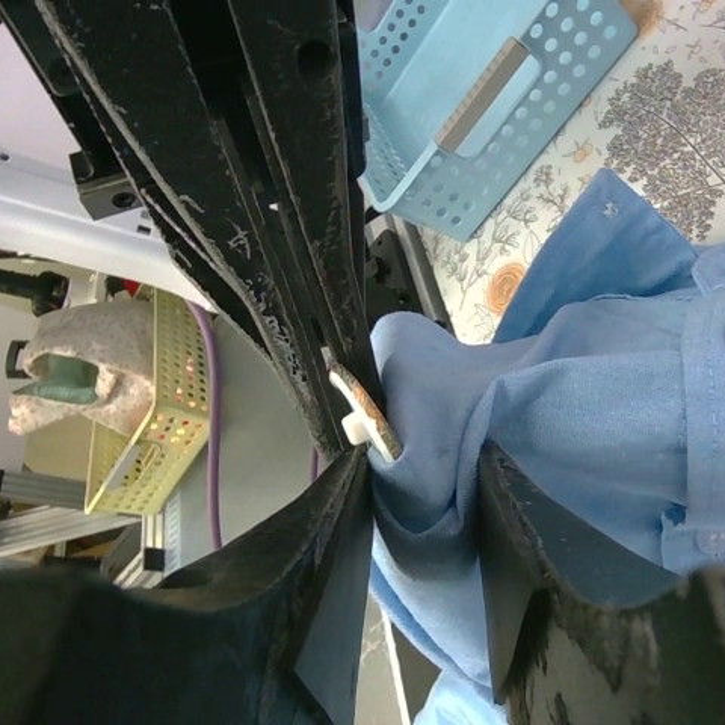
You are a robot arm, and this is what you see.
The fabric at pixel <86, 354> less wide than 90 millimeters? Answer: No
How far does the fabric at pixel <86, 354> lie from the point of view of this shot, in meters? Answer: Around 0.754 meters
